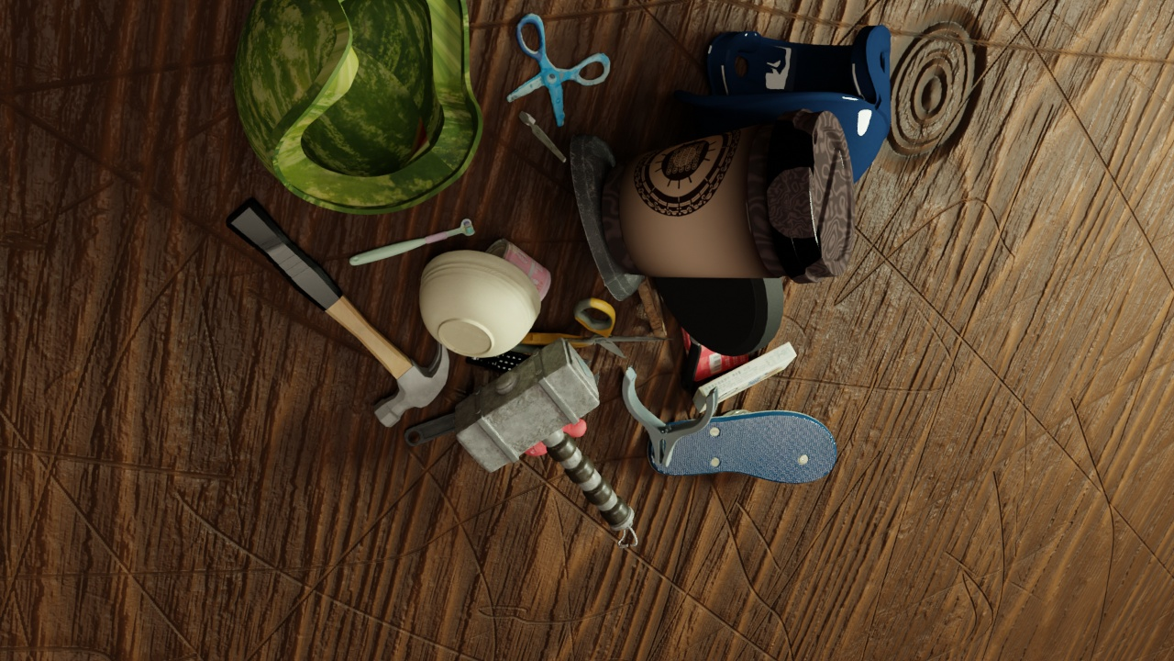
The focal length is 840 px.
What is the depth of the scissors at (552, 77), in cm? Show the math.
Edges: (516, 27), (606, 79)
Real span parallel to the image plane: about 12.4 cm
Apparent span = sqrt((606 - 516)^2 + (79 - 27)^2) = 104 px
Distance from the camera = focal length * real span / apparent span = 840 * 12.4 / 104 = 100.2 cm
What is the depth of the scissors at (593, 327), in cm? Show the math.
Edges: (527, 334), (665, 339)
Real span parallel to the image plane: about 18.0 cm
Apparent span = sqrt((665 - 527)^2 + (339 - 334)^2) = 138 px
Distance from the camera = focal length * real span / apparent span = 840 * 18.0 / 138 = 109.6 cm
